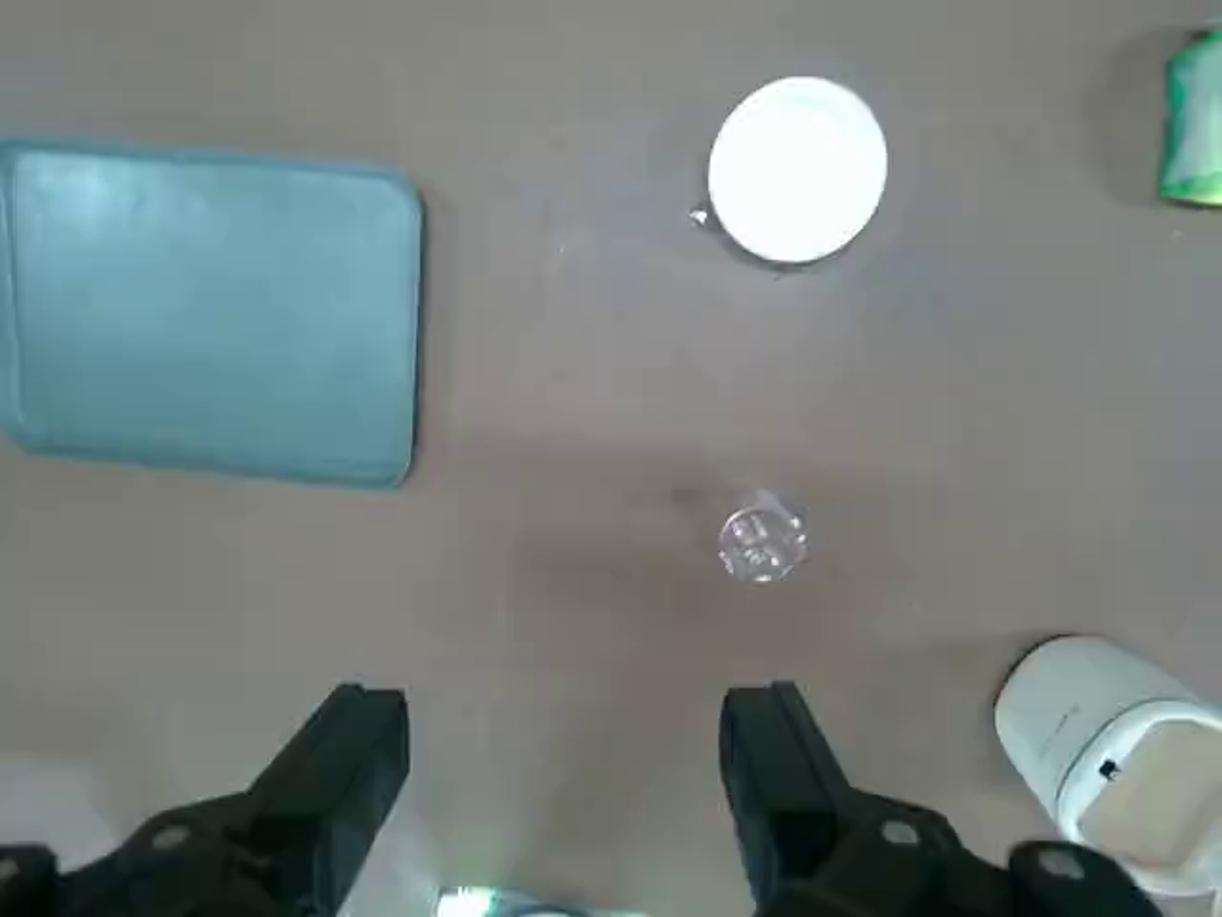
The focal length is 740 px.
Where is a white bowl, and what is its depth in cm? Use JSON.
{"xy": [799, 169], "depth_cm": 53.4}
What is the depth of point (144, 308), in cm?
58.7
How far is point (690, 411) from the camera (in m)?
0.587
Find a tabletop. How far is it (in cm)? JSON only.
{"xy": [573, 633], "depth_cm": 63.0}
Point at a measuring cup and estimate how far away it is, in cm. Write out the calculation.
Location: (766, 537)
Opposite edges: (733, 577), (790, 508)
Span in the image = √((790 - 733)² + (577 - 508)²) = 89 px
Physical span ≈ 7.4 cm
Depth = focal length · physical span / span in the image = 740 · 7.4 / 89 = 61.5 cm
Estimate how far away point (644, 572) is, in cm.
61.6
